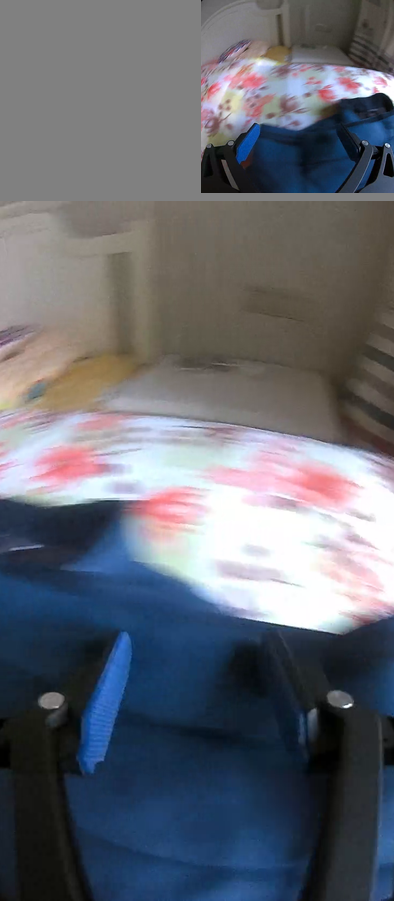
[INFO] the floral cover at 253,89 camera range: 23.2 centimetres
[INFO] lens-to-surface at 328,44 distance: 86.9 centimetres
[INFO] the yellow cushion at 278,53 to the surface at 277,122 straight line: 70.1 centimetres
[INFO] the surface at 264,73 camera range: 27.8 centimetres
[INFO] the surface at 277,122 depth (from camera): 17.8 centimetres
[INFO] the yellow cushion at 278,53 z distance from camera: 71.9 centimetres
